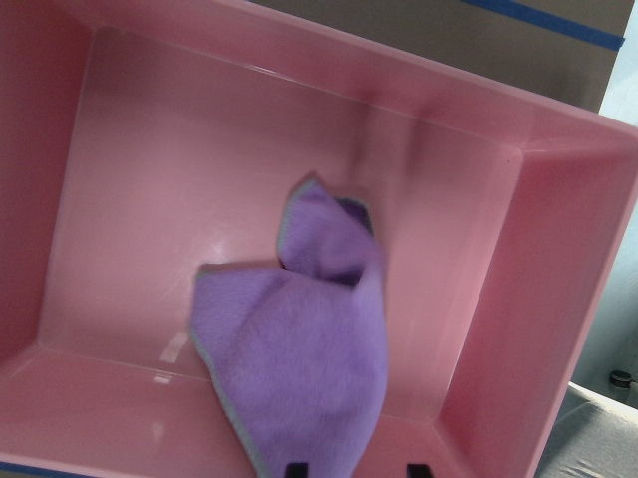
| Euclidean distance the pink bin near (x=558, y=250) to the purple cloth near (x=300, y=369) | 17.9 cm |
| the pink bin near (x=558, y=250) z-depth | 28.0 cm |
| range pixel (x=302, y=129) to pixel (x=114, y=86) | 12.3 cm |
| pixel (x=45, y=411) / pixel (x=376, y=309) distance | 20.4 cm |
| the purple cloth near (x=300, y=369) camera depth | 30.8 cm |
